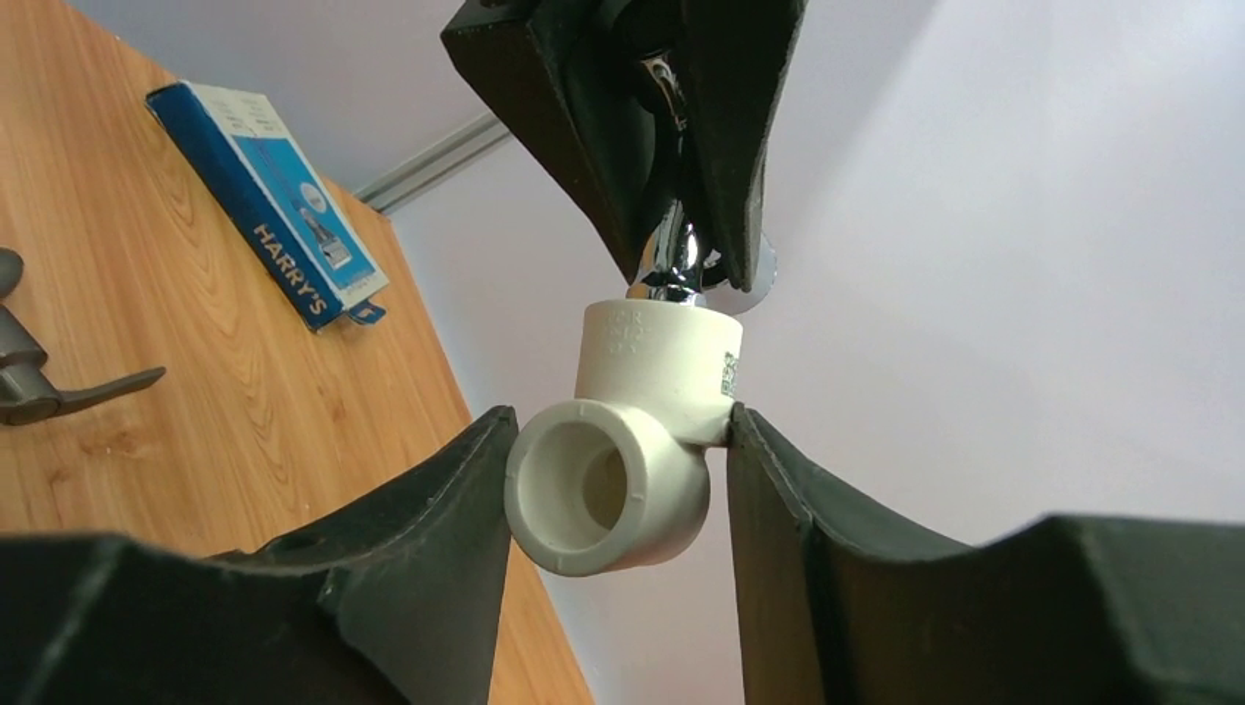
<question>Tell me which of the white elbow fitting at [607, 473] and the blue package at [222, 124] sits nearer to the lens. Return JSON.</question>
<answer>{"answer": "white elbow fitting"}</answer>
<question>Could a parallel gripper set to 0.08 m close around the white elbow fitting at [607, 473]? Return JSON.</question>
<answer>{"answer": true}</answer>
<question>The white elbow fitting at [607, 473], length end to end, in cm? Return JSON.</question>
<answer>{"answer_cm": 5.5}</answer>
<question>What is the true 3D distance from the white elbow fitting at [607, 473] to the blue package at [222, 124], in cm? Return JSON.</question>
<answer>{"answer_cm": 46.3}</answer>
